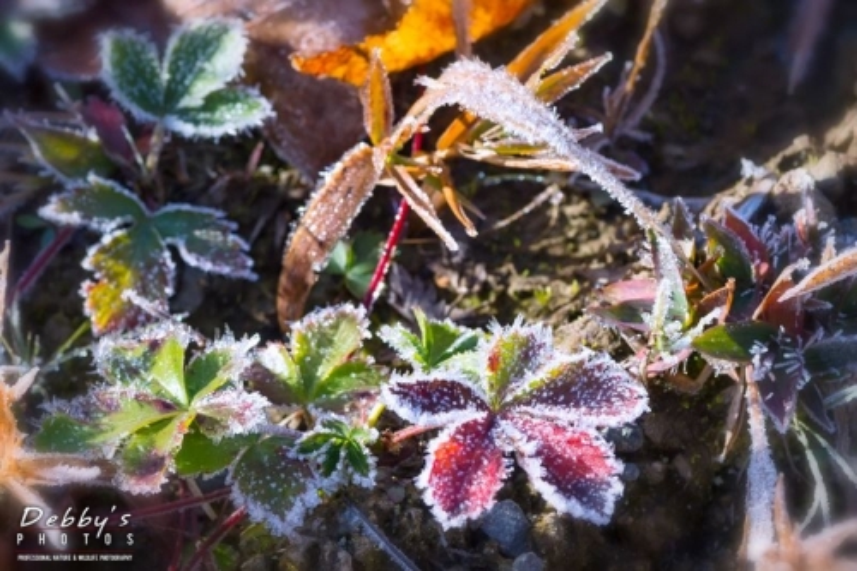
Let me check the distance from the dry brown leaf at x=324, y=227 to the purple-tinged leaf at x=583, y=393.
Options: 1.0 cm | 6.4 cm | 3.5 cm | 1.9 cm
6.4 cm
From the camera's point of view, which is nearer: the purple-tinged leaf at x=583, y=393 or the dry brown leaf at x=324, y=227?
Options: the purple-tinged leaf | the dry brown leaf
the purple-tinged leaf
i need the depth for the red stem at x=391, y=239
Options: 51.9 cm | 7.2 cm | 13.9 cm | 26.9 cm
26.9 cm
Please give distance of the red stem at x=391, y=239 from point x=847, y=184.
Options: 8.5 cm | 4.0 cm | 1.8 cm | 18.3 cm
8.5 cm
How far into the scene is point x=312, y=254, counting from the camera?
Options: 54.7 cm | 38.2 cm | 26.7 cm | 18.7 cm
26.7 cm
